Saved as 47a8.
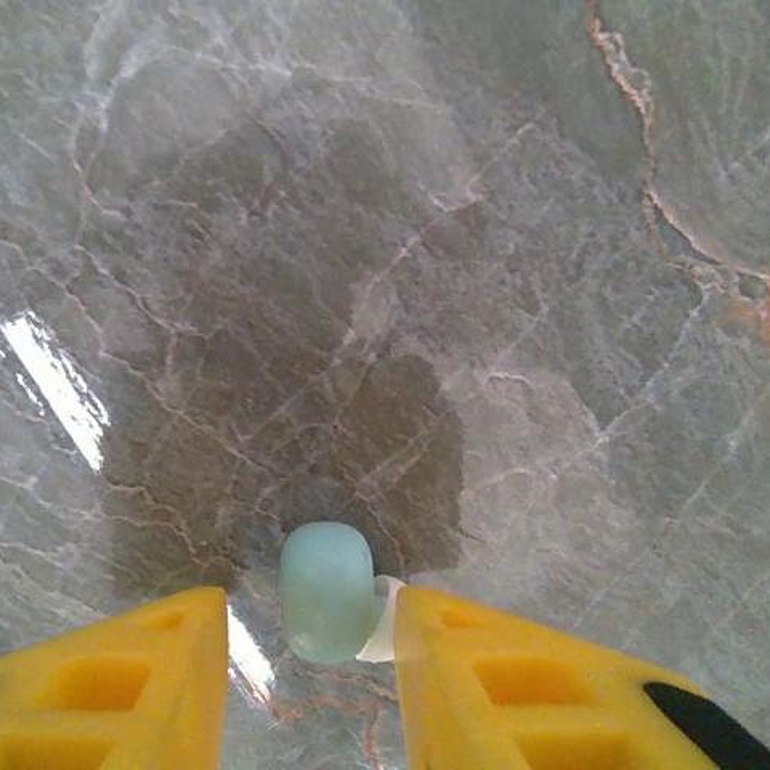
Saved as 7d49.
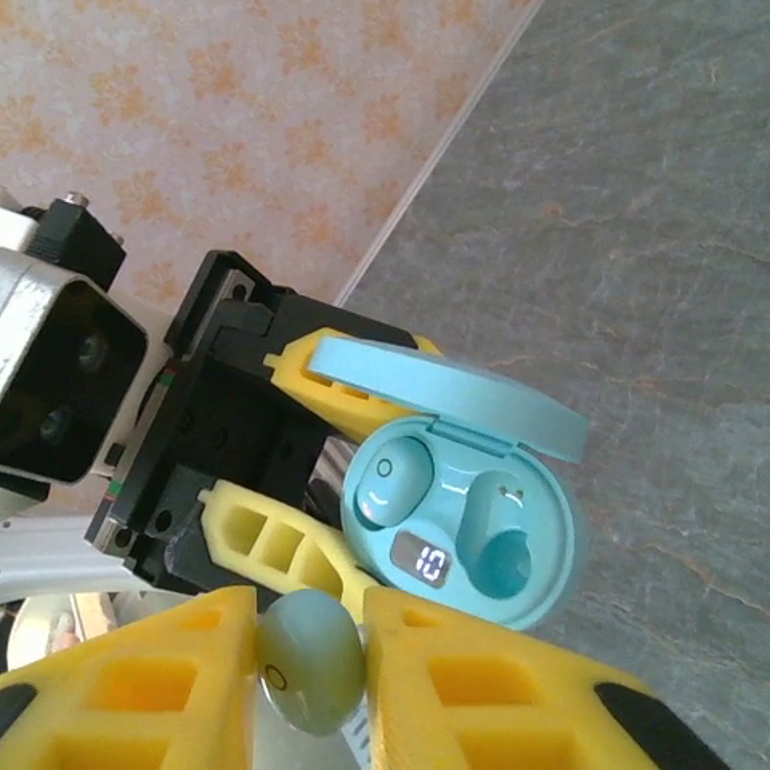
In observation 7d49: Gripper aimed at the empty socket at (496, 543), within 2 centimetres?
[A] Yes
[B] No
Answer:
[B]
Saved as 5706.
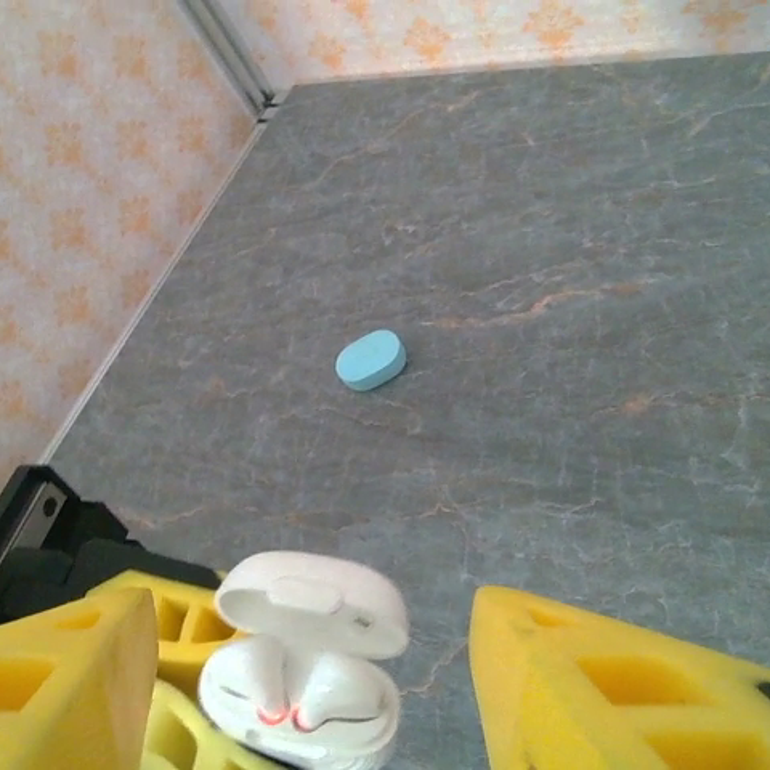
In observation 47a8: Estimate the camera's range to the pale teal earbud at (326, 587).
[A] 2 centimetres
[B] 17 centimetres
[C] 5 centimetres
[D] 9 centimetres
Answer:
[D]
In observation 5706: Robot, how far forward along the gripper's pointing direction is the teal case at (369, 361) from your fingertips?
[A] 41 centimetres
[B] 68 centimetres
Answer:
[A]
